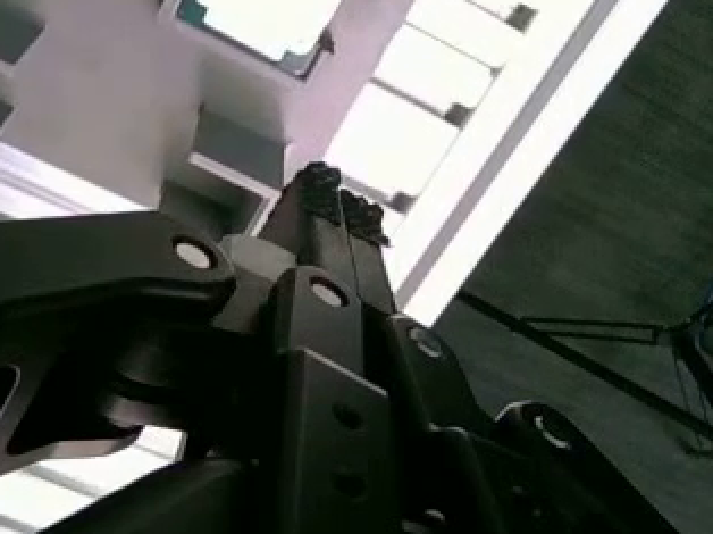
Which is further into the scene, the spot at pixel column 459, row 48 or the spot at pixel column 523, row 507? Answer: The spot at pixel column 459, row 48
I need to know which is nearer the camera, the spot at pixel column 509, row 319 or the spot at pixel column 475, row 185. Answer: The spot at pixel column 475, row 185
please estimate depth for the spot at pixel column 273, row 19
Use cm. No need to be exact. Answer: 29 cm
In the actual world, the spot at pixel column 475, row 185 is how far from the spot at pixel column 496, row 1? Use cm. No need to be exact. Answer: 7 cm
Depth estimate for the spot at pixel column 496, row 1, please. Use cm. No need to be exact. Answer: 32 cm
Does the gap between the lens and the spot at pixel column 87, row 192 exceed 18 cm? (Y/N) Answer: Y
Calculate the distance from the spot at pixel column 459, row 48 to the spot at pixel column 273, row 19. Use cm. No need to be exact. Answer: 7 cm
